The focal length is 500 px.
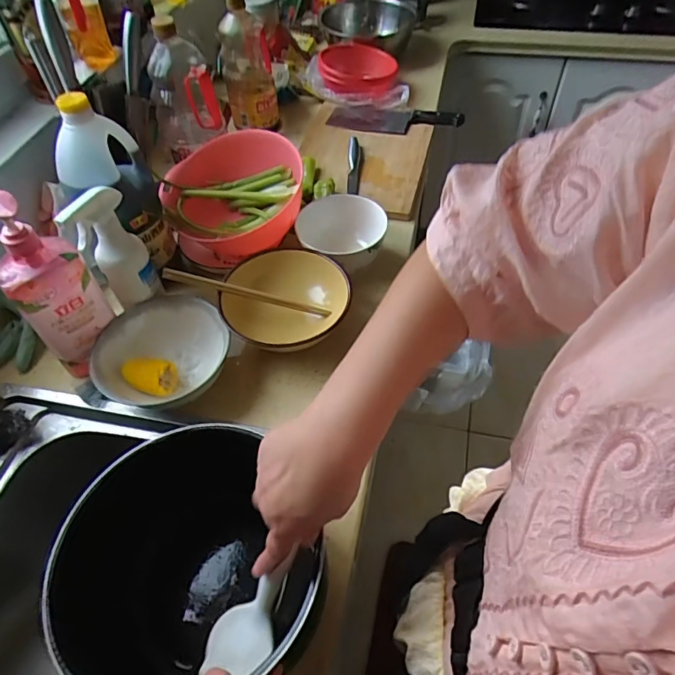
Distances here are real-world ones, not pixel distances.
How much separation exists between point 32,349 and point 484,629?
2.159 ft

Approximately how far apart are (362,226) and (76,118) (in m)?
0.397

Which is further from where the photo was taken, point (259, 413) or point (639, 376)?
point (259, 413)

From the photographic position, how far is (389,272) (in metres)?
0.760

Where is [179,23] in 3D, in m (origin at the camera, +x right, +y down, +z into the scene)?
(-0.294, -0.582, 0.928)

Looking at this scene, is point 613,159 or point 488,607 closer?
point 613,159

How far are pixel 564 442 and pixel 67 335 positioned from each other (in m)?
0.588

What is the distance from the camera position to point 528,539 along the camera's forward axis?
23.5cm

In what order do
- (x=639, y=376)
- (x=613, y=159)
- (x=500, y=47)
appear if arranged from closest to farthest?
(x=639, y=376)
(x=613, y=159)
(x=500, y=47)

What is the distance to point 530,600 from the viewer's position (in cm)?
22.5

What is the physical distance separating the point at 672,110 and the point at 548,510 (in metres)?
0.182

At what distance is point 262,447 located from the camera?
37.6 cm

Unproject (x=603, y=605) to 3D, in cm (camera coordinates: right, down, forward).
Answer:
(9.6, 9.7, 18.1)

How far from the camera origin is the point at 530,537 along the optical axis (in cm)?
23.4

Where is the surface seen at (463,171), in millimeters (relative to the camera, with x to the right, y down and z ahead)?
(87, -114, 346)

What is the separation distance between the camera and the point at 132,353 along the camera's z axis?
660 mm

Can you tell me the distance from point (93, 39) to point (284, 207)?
392 mm

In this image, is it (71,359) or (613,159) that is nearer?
(613,159)

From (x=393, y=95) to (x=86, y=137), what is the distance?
0.582 metres

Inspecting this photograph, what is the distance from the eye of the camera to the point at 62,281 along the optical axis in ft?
1.887

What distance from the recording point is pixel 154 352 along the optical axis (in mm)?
670

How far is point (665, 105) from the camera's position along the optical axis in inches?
8.70

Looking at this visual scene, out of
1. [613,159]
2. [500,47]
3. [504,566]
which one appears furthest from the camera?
[500,47]
